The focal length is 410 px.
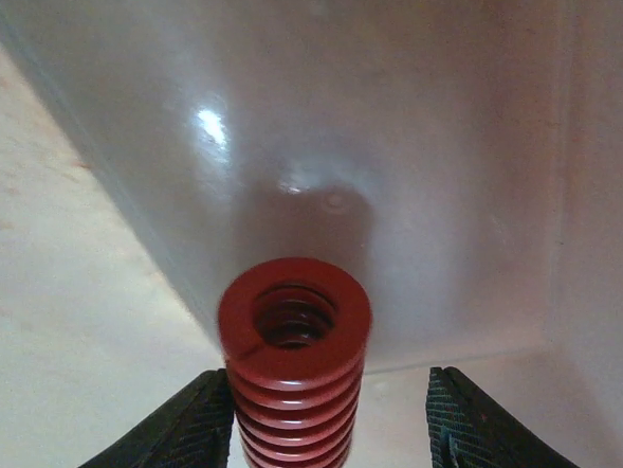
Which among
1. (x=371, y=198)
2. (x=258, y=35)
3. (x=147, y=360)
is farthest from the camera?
(x=147, y=360)

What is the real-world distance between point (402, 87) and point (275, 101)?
2.5 cm

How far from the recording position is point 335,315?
0.264ft

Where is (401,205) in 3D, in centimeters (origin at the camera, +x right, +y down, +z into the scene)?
(2.1, -0.7, 9.6)

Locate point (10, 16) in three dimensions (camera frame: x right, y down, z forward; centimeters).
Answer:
(-5.0, -3.6, 7.0)

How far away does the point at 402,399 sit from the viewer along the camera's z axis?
144 millimetres

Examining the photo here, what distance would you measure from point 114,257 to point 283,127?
52mm

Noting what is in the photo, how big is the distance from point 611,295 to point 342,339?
9.5 cm

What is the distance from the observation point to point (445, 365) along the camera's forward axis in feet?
0.439

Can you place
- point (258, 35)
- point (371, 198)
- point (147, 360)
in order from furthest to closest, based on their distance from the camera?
1. point (147, 360)
2. point (371, 198)
3. point (258, 35)

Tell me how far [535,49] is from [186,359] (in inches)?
4.63

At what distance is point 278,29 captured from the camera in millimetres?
73

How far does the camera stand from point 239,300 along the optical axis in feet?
0.270

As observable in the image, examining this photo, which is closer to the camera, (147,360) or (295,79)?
(295,79)

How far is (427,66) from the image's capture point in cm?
7.8

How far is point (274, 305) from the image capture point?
0.085m

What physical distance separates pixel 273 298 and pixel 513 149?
61 millimetres

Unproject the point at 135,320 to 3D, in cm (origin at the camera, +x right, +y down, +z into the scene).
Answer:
(-4.8, 2.3, 11.3)

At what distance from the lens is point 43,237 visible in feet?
0.313

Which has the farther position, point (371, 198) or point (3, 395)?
point (3, 395)

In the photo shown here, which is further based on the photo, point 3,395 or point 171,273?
point 3,395

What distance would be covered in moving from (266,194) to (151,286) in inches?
1.58

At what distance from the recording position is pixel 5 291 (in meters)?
0.104
